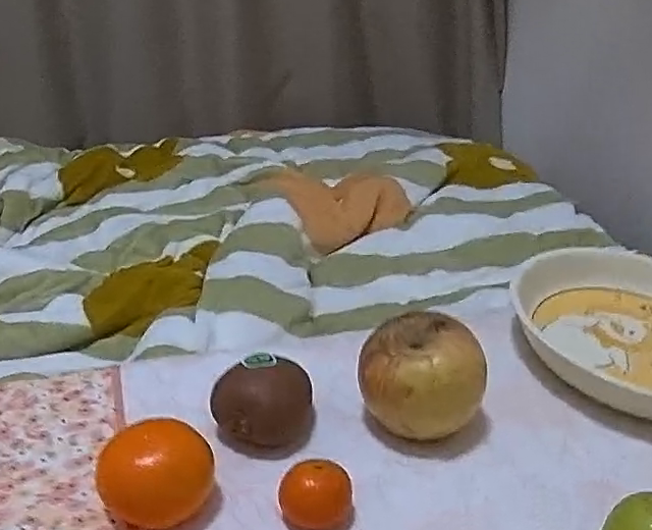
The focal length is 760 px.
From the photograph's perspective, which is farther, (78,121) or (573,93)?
(78,121)

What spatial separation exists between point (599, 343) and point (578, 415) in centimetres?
8.4

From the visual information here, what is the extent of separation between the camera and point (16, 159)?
1291 millimetres

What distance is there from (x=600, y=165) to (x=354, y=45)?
0.61m

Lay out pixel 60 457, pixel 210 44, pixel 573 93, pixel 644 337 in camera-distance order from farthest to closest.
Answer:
1. pixel 210 44
2. pixel 573 93
3. pixel 644 337
4. pixel 60 457

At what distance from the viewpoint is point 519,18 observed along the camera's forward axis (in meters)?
1.51

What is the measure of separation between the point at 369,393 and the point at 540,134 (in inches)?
48.91

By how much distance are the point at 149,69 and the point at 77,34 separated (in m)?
0.17

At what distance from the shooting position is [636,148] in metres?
1.25

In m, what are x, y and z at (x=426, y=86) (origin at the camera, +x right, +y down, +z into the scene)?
(0.236, -0.421, 1.733)

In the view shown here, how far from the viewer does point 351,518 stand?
367 millimetres

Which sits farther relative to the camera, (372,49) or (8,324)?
(372,49)

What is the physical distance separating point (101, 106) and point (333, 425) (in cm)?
127.7

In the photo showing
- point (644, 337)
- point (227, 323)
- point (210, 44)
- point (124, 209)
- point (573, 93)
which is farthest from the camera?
point (210, 44)

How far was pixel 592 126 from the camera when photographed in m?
1.36

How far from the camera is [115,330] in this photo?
86.1 centimetres

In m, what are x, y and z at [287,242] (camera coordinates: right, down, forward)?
(-0.048, -0.030, 0.984)

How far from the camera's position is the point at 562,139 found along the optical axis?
4.776 feet

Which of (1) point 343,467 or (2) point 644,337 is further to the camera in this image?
(2) point 644,337

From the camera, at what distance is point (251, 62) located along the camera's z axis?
1.59m

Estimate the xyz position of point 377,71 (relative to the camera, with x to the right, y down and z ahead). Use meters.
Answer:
(0.125, -0.447, 1.713)

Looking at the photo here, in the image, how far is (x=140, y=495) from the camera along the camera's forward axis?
337 mm

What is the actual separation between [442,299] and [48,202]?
0.66 metres
